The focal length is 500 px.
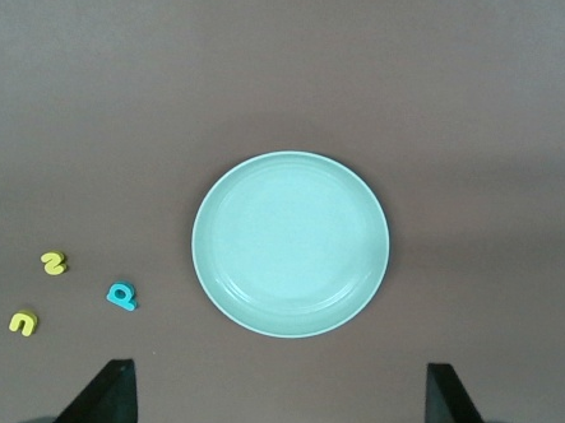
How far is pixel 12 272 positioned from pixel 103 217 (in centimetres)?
12.0

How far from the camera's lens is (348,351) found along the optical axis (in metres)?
0.55

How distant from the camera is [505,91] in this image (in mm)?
470

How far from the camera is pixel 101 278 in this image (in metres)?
0.54

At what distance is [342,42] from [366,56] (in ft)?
0.09

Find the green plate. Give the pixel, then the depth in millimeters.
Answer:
(291, 243), 520 millimeters

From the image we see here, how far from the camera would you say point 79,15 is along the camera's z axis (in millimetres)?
471

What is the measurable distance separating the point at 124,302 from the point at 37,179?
155 millimetres

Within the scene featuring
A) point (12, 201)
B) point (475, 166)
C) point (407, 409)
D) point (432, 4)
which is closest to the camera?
point (432, 4)

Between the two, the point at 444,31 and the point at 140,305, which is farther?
the point at 140,305

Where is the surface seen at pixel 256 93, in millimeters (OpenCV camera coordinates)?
(-24, -116, 482)

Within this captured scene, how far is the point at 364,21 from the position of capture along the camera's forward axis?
0.46 m

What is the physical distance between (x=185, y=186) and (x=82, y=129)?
11.5 cm

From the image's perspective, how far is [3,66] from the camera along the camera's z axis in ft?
1.60

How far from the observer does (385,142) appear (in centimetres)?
48.9

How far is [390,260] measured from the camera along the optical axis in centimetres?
52.3

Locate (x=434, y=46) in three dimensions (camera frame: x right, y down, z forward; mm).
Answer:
(147, -160, 462)

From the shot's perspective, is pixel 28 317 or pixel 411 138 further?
pixel 28 317
